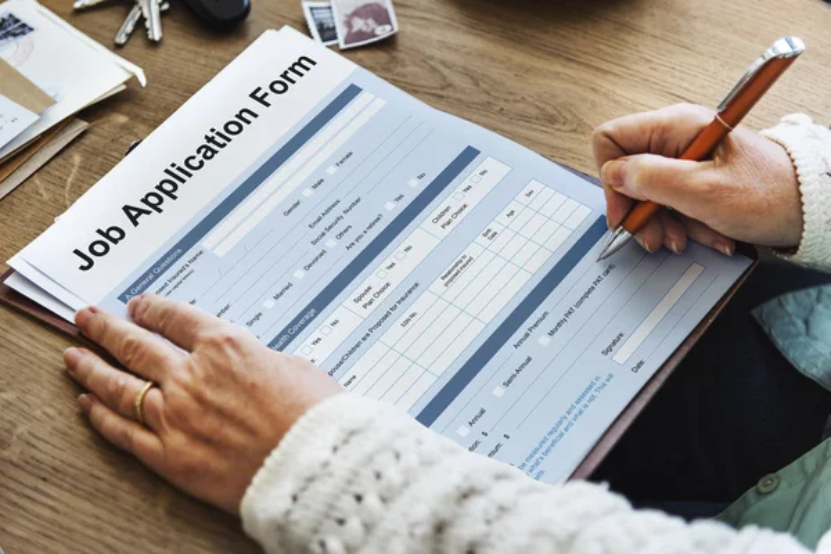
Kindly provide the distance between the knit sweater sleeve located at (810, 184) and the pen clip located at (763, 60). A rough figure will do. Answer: About 7 centimeters.
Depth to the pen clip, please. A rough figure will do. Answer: 54 centimeters from the camera.
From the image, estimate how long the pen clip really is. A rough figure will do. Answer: Best guess, 4 centimeters.
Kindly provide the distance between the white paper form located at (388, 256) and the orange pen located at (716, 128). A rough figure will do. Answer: Best guess: 15 centimeters.
